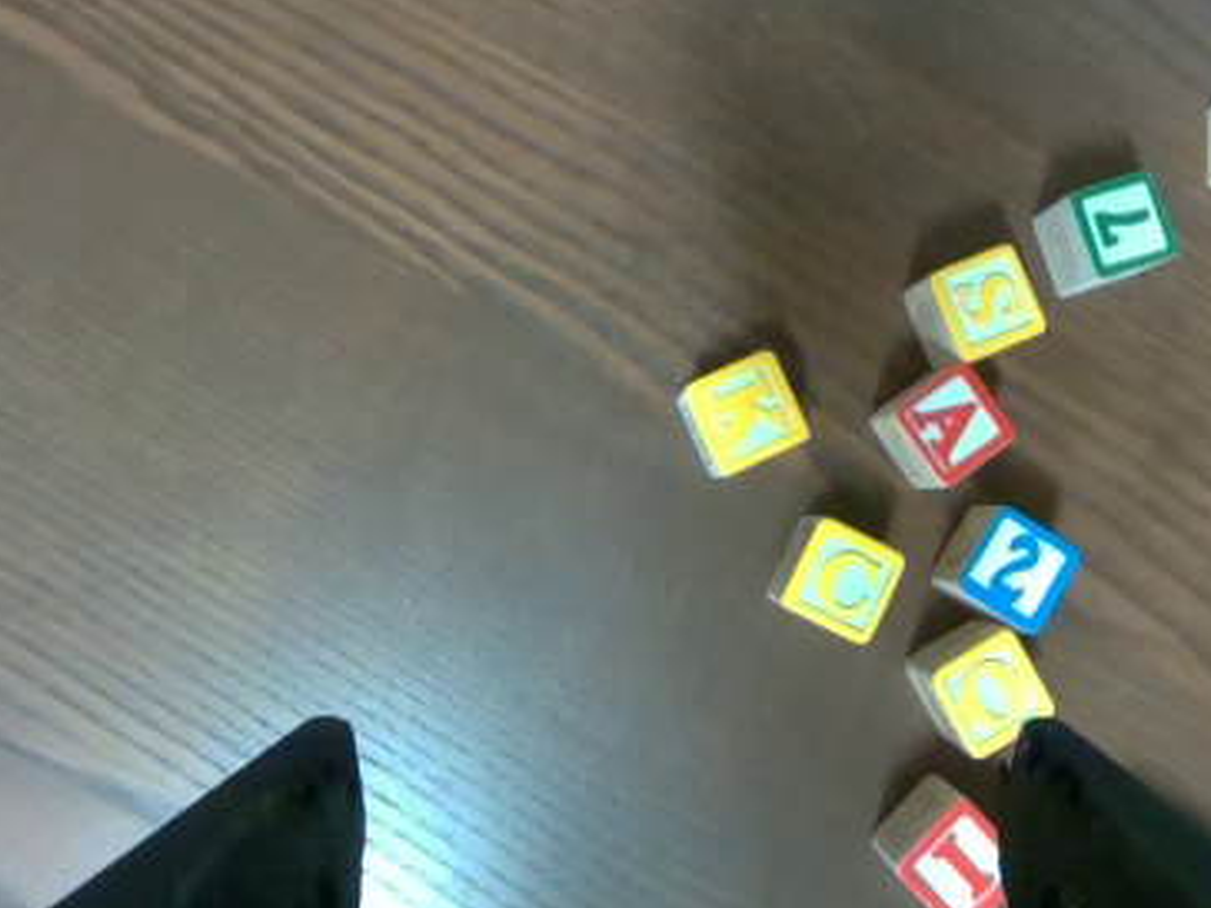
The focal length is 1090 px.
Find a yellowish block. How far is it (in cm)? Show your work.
Position in the image: (973, 670)
Opposite edges: (933, 714), (1029, 661)
Apparent size = √((1029 - 933)² + (714 - 661)²) = 110 px
Actual size ≈ 3.4 cm
Distance from the camera = focal length · actual size / apparent size = 1090 · 3.4 / 110 = 33.7 cm
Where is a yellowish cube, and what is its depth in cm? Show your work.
Position in the image: (973, 301)
Opposite edges: (920, 332), (1030, 285)
Apparent size = √((1030 - 920)² + (332 - 285)²) = 120 px
Actual size ≈ 3.7 cm
Distance from the camera = focal length · actual size / apparent size = 1090 · 3.7 / 120 = 33.6 cm
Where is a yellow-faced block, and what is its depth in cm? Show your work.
Position in the image: (743, 414)
Opposite edges: (692, 437), (792, 392)
Apparent size = √((792 - 692)² + (437 - 392)²) = 110 px
Actual size ≈ 3.3 cm
Distance from the camera = focal length · actual size / apparent size = 1090 · 3.3 / 110 = 32.7 cm
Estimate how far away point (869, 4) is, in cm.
37.8
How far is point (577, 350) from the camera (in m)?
0.357
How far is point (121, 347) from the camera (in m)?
0.346
